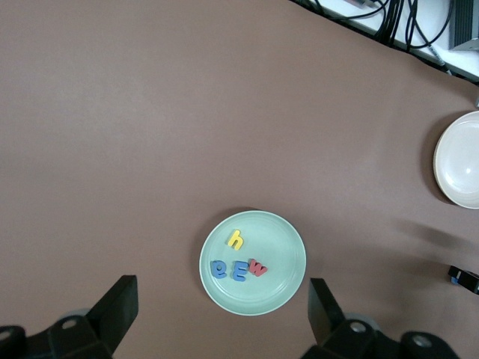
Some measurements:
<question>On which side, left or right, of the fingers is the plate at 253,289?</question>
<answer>right</answer>
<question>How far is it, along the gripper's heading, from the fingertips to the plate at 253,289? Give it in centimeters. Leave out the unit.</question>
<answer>37.9</answer>
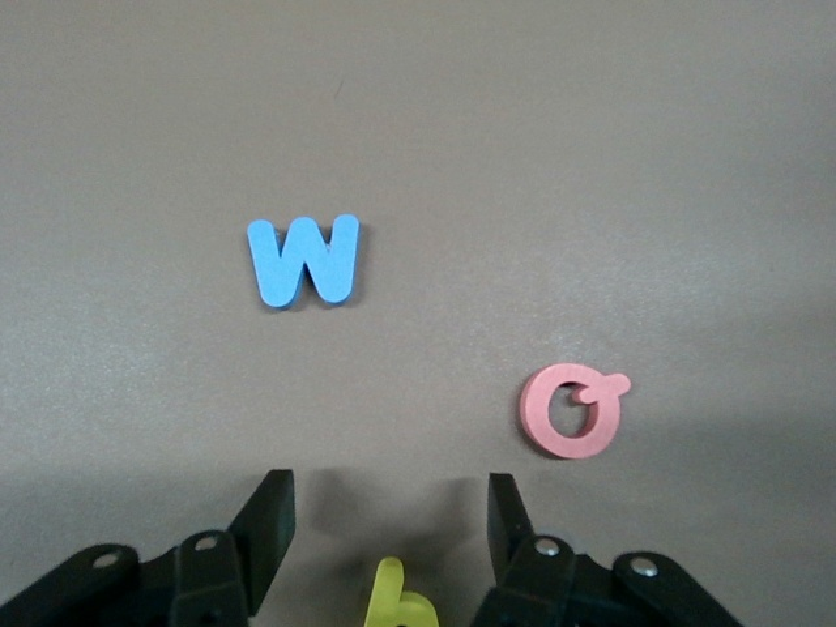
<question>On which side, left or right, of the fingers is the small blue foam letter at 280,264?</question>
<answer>left</answer>
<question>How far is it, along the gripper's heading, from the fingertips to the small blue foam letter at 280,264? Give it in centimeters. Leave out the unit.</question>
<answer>1.7</answer>
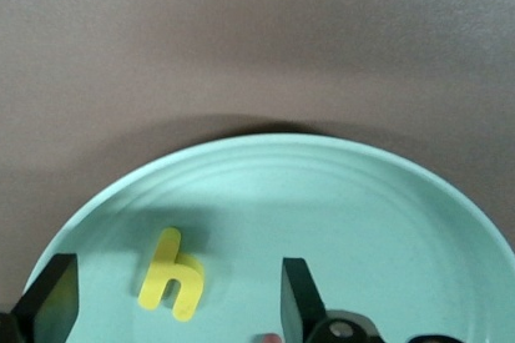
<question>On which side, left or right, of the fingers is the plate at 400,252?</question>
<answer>right</answer>
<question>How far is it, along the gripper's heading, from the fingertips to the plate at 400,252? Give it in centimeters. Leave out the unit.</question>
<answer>2.9</answer>
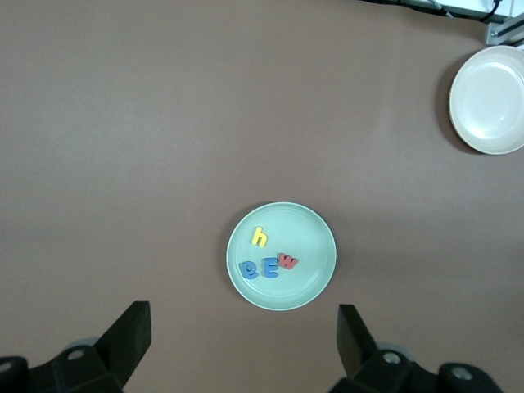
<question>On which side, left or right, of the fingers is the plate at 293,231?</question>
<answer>right</answer>
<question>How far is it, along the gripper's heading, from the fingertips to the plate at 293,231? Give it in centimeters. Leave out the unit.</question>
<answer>42.4</answer>
